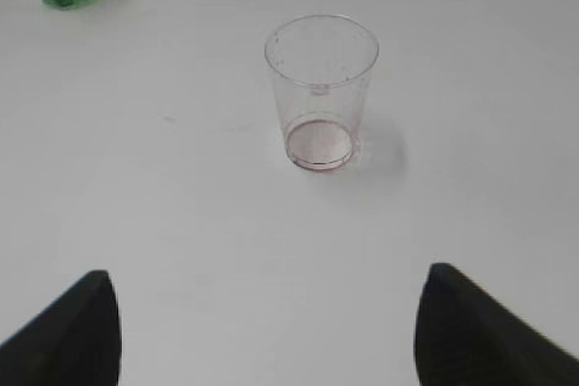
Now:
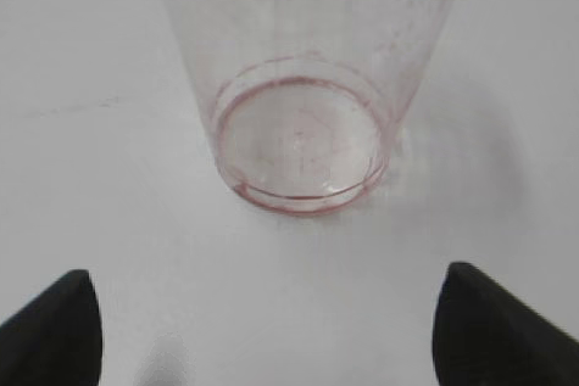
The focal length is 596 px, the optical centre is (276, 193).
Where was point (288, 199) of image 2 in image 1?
[313, 164]
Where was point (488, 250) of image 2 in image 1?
[389, 185]
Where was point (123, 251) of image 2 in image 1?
[252, 183]
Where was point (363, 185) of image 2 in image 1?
[342, 160]
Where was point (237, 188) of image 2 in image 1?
[294, 160]
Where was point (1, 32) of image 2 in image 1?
[196, 99]
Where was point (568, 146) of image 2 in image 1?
[430, 149]
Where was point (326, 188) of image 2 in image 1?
[328, 160]
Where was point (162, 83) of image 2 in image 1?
[264, 121]
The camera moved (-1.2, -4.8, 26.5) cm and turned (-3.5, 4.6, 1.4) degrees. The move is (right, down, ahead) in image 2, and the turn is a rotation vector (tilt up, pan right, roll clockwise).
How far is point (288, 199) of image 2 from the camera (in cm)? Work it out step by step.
Match in image 1: (313, 164)
Lens distortion: small
Without the rotation = (313, 164) rotated by (3.5, -4.6, -1.4) degrees = (264, 127)
Disparity in y = 127 − 199 = -72 px
Pixels from centre = 127 − 193 = -66 px
Depth = (focal length × move down − pixels from centre × move ahead) ÷ disparity = (596 × (-4.8) − (-66) × 26.5) ÷ (-72) = (-2860.8 − (-1749)) ÷ (-72) = -1111.8 ÷ (-72) = 15.4 cm
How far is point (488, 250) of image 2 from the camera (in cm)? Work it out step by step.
Match in image 1: (389, 185)
Lens distortion: small
Without the rotation = (389, 185) rotated by (3.5, -4.6, -1.4) degrees = (340, 147)
Disparity in x = 340 − 488 = -148 px
Pixels from centre = 340 − 276 = 64 px
Depth = (focal length × move right − pixels from centre × move ahead) ÷ disparity = (596 × (-1.2) − 64 × 26.5) ÷ (-148) = (-715.2 − 1696) ÷ (-148) = -2411.2 ÷ (-148) = 16.3 cm
